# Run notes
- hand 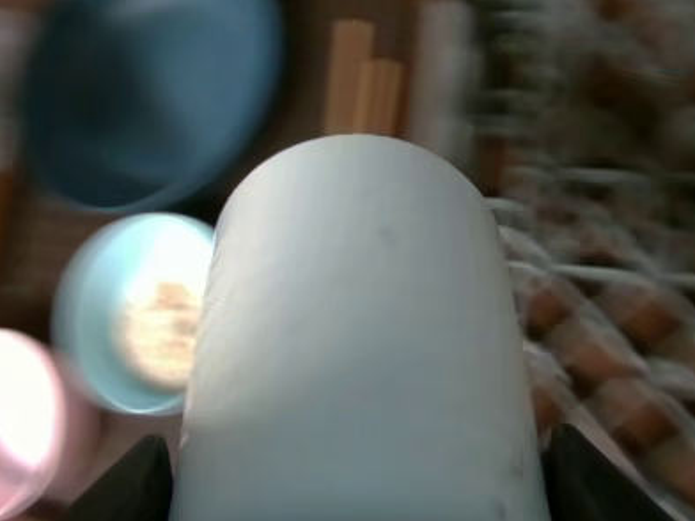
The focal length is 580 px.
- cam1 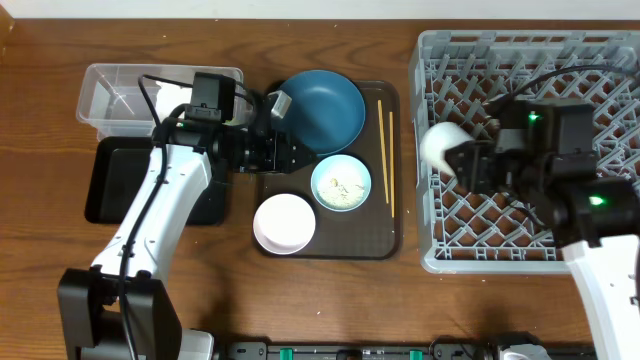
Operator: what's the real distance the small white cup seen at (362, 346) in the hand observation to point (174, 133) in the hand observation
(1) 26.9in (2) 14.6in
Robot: (2) 14.6in
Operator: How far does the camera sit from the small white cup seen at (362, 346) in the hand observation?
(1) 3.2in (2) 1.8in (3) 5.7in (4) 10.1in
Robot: (1) 3.2in
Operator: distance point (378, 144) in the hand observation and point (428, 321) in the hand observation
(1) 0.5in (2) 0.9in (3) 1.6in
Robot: (3) 1.6in
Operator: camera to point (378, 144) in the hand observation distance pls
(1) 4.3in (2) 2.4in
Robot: (1) 4.3in
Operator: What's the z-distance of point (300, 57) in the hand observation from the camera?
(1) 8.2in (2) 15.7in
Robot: (2) 15.7in
